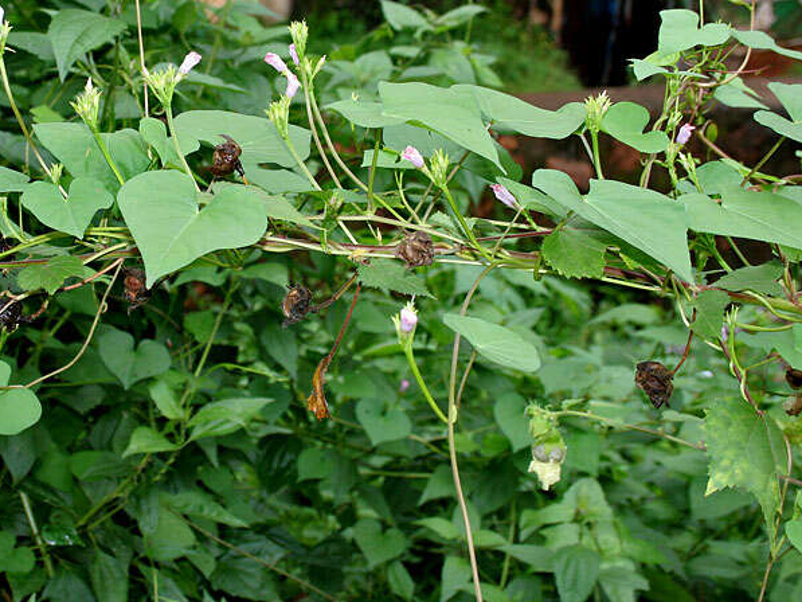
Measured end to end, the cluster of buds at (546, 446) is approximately 4 cm.
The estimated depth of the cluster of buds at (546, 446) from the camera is 60 cm.
